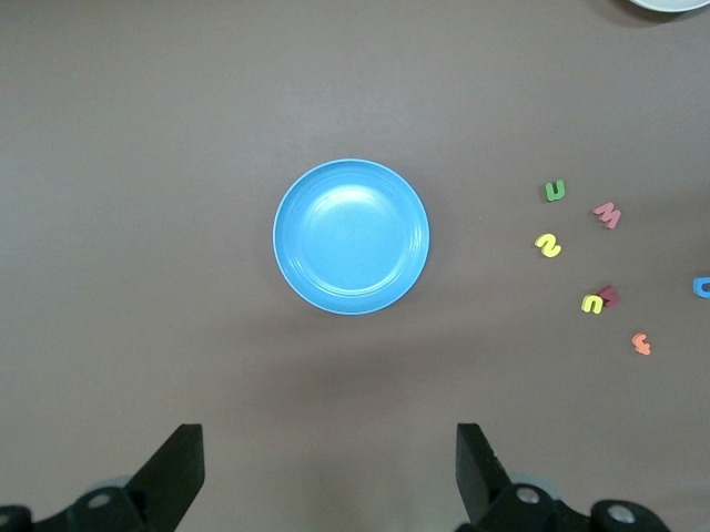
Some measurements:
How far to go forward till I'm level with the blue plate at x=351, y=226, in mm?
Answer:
404
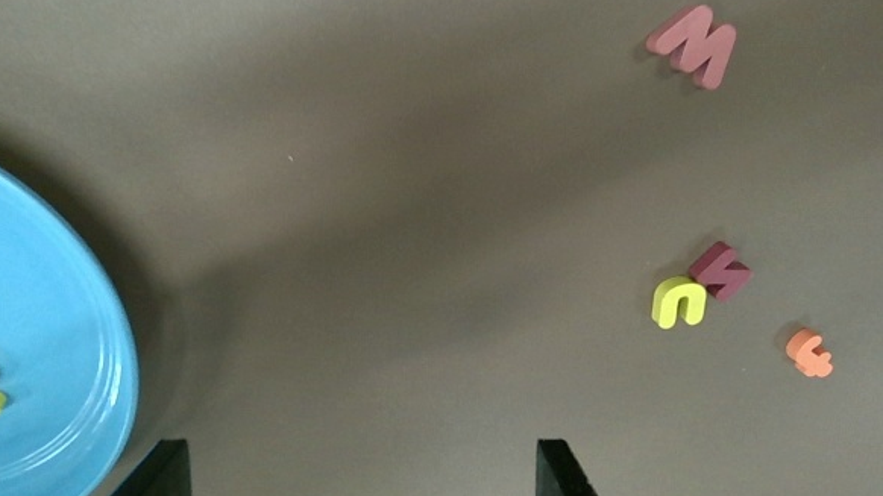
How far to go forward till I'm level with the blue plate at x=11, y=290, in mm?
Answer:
63
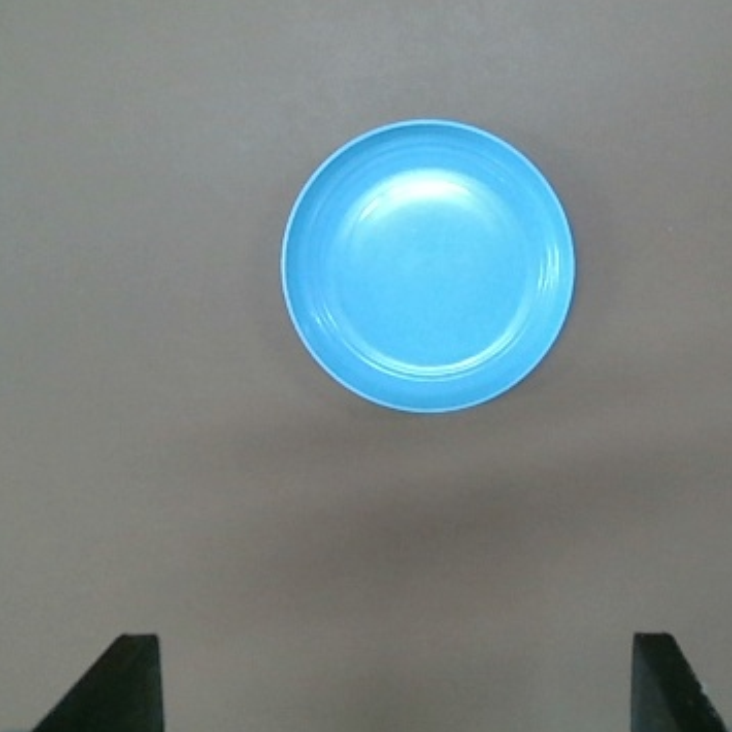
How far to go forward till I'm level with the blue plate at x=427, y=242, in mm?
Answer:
400
